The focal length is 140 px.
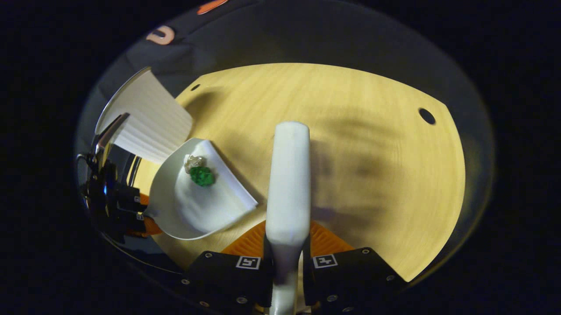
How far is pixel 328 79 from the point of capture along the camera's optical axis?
221 millimetres

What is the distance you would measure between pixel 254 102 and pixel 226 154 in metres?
0.13

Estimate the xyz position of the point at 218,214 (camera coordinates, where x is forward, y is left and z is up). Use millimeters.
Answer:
(191, 85, -71)

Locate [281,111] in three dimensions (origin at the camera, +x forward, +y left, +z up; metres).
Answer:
(0.218, -0.007, 0.111)

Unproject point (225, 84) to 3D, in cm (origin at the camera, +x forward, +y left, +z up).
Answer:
(32.3, 14.7, 28.0)

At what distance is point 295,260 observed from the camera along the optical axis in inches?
3.69

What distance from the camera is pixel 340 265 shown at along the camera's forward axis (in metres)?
0.06

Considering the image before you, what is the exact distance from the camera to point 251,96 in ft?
0.84

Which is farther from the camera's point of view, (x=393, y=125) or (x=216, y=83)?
(x=216, y=83)

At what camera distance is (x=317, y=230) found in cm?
10.6

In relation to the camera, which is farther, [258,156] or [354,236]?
[258,156]

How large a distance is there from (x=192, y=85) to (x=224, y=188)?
0.56 metres

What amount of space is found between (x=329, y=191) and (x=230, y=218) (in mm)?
136

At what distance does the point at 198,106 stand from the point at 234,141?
22.8 centimetres

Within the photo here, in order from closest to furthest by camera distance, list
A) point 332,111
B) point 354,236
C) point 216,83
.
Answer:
point 354,236, point 332,111, point 216,83

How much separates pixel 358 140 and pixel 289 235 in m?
0.16

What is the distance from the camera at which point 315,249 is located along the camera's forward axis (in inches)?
3.21

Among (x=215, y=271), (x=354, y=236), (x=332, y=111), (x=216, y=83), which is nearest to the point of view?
(x=215, y=271)

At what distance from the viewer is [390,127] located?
156mm

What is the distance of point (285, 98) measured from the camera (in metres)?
0.23

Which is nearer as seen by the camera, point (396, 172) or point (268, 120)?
point (396, 172)

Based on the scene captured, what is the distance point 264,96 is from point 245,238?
267 mm

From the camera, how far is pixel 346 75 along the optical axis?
21.4cm
